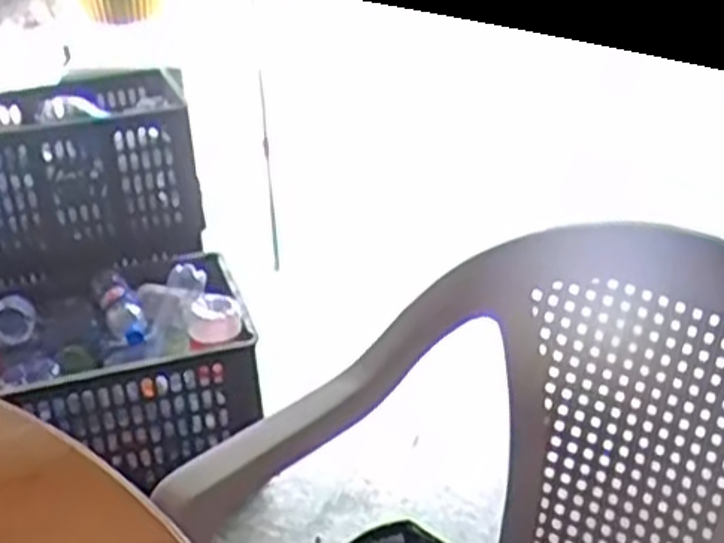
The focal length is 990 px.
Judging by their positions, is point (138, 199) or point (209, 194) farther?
point (209, 194)

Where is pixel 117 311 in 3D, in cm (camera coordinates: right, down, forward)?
(-40.3, 6.5, 163.8)

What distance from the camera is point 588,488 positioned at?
0.925m

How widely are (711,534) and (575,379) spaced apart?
17.8 centimetres

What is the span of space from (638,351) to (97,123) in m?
1.140

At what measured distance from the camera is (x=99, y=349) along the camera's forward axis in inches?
64.98

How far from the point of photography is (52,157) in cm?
170.0

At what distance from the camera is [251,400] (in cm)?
160.7

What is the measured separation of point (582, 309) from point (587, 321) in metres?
0.012

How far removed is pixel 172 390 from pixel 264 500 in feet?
0.875

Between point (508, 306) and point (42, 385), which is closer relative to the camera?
point (508, 306)

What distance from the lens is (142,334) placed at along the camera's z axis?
1.584 metres

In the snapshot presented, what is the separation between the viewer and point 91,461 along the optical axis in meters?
0.622

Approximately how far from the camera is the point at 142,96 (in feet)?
6.083

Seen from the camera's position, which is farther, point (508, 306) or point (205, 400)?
point (205, 400)

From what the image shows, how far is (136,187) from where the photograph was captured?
1.767 m

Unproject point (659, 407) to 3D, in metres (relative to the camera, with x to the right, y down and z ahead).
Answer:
(0.262, 0.120, 0.868)

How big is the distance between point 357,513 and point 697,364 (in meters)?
0.872

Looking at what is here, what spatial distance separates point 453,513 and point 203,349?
48.6 centimetres

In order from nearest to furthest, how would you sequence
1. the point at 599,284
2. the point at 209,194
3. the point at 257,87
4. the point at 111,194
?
the point at 599,284 < the point at 111,194 < the point at 257,87 < the point at 209,194

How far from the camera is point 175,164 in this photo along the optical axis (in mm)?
1716

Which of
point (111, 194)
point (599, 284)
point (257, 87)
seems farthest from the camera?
point (257, 87)

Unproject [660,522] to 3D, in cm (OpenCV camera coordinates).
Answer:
(26.9, 22.7, 88.7)
